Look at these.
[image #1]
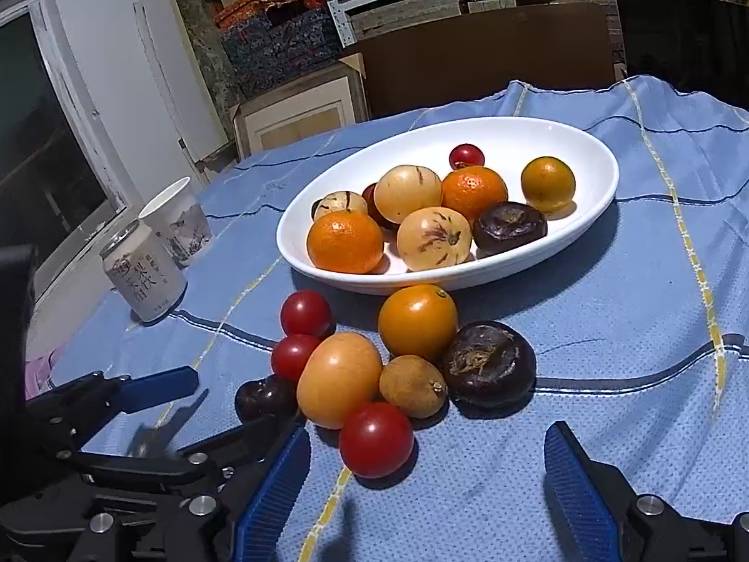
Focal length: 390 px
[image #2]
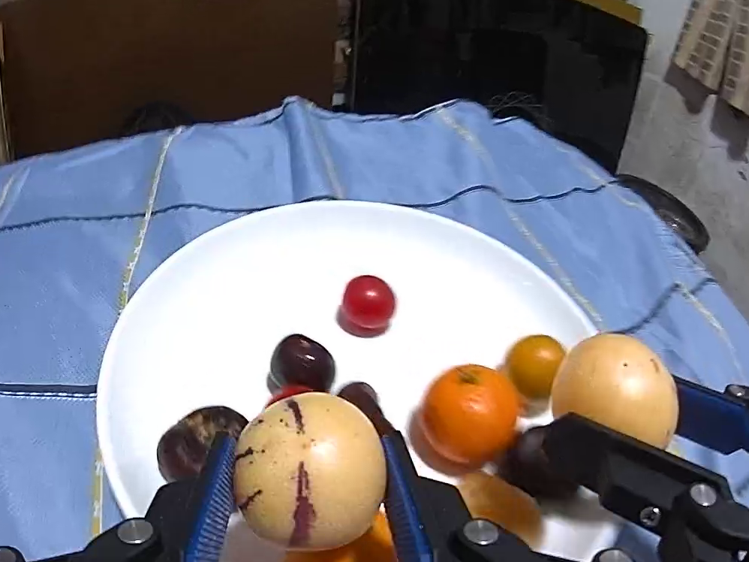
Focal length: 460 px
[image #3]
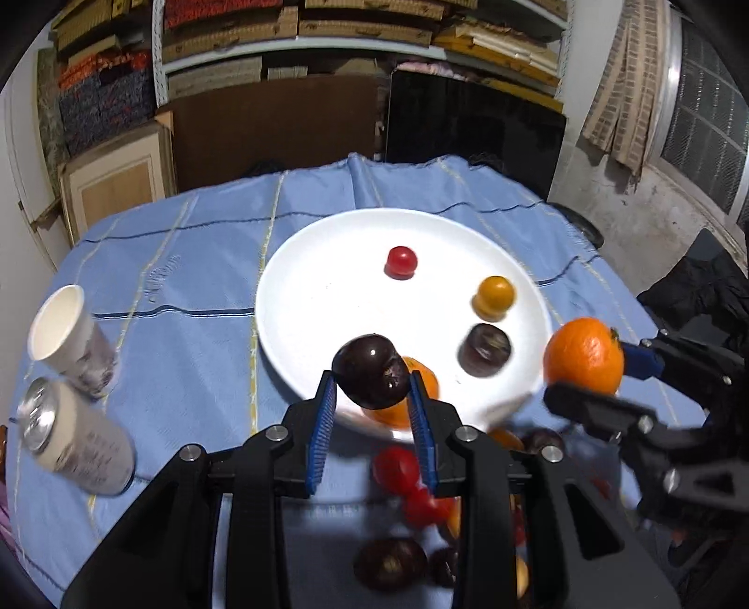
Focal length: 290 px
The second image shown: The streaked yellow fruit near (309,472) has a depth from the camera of 9.7 centimeters.
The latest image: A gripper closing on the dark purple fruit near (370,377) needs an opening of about 2.6 centimeters.
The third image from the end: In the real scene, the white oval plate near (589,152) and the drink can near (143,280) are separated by 40.1 centimeters, point to point.
